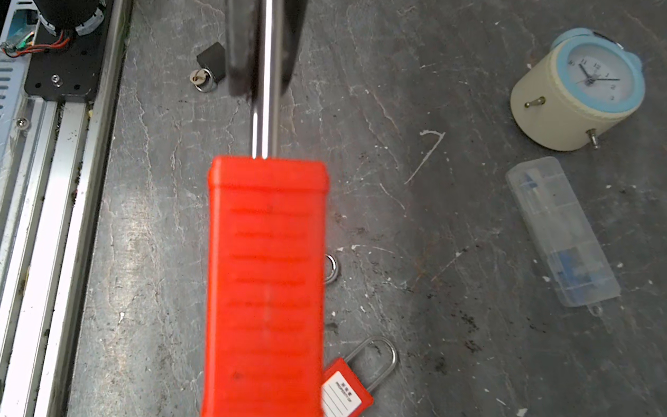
(1) how far away is the spot at pixel (146, 178) from the camera in this shot
Tell me briefly.
Solution: Looks like 315 mm.
(2) From where this photo was taken, how far away is the spot at pixel (62, 306)? Tell me briefly.
Solution: 260 mm or so.
(3) Checking: how far is the spot at pixel (346, 78) from the spot at pixel (366, 193)? Tell me briefly.
Solution: approx 123 mm
(4) dist the spot at pixel (244, 340) to the spot at pixel (62, 306)? Tell me briefly.
Solution: Roughly 303 mm in a straight line.
(5) I need the actual distance from the spot at pixel (601, 316) to the spot at pixel (146, 178), not the on-screen one. Answer in a sentence.
Solution: I'd say 423 mm.
(6) Between the spot at pixel (346, 78) and the spot at pixel (244, 340), what's closest to the camera? Tell me briefly.
Solution: Should be the spot at pixel (244, 340).
(7) What is the depth value of the spot at pixel (481, 172)? Answer in a sentence.
Solution: It's 394 mm away.
